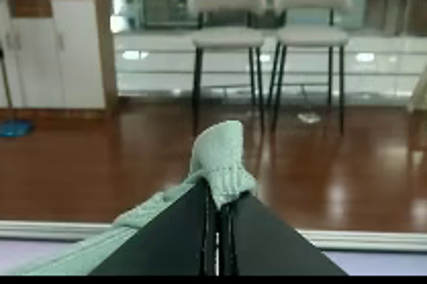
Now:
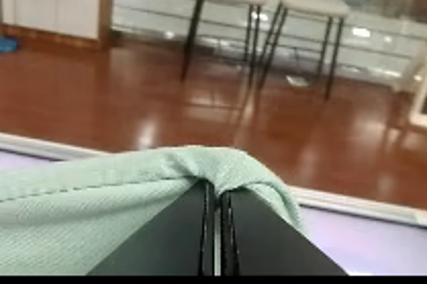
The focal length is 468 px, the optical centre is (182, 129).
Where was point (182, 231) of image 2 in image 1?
on the gripper
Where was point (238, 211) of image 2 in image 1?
on the gripper
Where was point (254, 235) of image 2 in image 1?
on the gripper
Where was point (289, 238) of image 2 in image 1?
on the gripper
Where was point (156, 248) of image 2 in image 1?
on the gripper
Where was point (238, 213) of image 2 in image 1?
on the gripper
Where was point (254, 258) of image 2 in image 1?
on the gripper
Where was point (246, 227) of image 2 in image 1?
on the gripper
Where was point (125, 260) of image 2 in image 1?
on the gripper
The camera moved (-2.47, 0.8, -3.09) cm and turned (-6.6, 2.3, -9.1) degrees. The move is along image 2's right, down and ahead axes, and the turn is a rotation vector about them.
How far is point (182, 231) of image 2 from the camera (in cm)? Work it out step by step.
Same point in image 1: it moves with the camera, so can't triangulate
Depth ≈ 12.5 cm
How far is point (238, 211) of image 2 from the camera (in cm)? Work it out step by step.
Same point in image 1: it moves with the camera, so can't triangulate
Depth ≈ 14.6 cm
